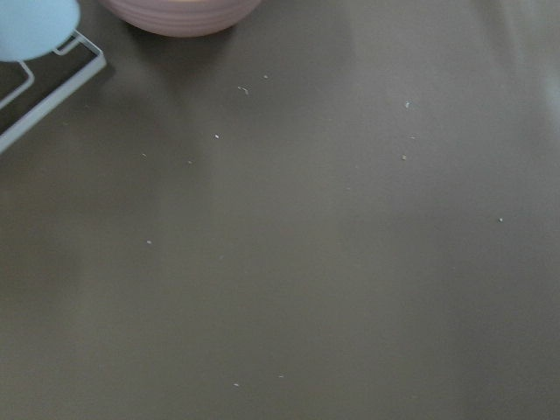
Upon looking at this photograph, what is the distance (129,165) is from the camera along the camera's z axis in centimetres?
34.7

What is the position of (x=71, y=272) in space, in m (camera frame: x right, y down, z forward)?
(-0.163, 0.047, 0.317)

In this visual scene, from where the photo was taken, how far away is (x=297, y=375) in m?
0.327

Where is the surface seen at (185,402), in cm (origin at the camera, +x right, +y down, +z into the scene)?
(-7.1, 14.4, 30.7)

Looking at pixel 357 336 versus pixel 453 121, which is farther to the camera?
pixel 453 121

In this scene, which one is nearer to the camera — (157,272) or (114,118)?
(157,272)

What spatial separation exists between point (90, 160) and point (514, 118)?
0.426 metres

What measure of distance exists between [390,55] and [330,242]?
0.707 feet

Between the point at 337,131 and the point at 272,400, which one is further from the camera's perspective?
the point at 337,131

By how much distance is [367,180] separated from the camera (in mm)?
384

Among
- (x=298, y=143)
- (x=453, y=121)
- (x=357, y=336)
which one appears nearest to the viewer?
(x=357, y=336)

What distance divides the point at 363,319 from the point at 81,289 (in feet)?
0.754

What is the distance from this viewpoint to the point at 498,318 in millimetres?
372

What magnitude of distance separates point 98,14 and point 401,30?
307 mm

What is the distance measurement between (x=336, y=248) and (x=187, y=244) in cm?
12.9

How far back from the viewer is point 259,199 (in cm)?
36.0

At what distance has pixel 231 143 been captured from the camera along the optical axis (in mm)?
369

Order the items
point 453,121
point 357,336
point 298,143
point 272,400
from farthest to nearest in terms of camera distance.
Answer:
point 453,121 → point 298,143 → point 357,336 → point 272,400

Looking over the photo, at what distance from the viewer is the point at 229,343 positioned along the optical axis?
0.324 metres

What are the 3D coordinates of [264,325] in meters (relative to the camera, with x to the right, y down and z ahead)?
(-0.013, 0.093, 0.332)

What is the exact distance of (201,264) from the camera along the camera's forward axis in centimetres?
33.6

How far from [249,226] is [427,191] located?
0.579 ft

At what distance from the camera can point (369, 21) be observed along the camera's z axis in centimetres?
43.5
